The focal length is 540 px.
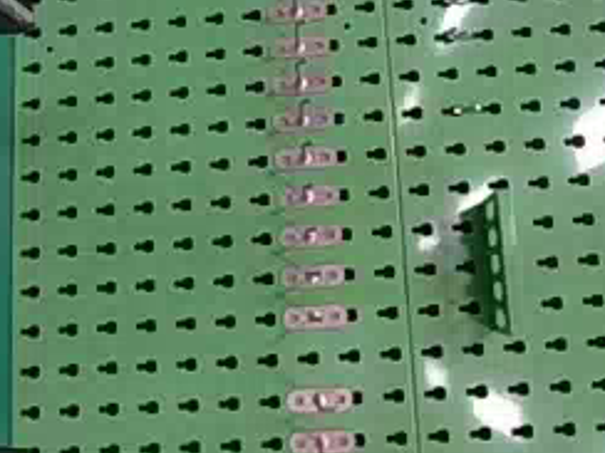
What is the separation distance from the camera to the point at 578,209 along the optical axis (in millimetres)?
663

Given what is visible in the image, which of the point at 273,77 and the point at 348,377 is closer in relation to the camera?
the point at 348,377

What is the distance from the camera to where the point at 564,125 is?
2.228 ft

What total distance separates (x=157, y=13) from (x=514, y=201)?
0.53m

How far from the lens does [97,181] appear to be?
69.3 cm

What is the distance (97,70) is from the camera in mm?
714

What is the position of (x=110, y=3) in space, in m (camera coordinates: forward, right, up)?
(0.726, -0.260, 0.302)

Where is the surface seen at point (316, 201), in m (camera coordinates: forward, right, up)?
(0.672, 0.017, 0.031)

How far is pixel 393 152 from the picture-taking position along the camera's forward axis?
2.239 ft

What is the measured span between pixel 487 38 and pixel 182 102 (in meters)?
0.41

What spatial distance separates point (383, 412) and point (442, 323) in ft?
0.42

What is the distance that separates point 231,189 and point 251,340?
0.19 meters

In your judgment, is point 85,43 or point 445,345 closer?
point 445,345

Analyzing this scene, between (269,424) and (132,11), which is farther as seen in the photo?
(132,11)

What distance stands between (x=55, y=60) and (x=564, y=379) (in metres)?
0.77

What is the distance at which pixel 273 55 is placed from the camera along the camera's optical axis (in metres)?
0.70

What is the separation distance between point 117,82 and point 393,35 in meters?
0.37

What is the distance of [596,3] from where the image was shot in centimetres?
69.9

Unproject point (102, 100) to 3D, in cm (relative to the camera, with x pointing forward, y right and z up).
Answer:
(71.8, -26.7, 16.9)

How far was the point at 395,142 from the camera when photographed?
684 millimetres

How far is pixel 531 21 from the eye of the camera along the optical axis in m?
0.70
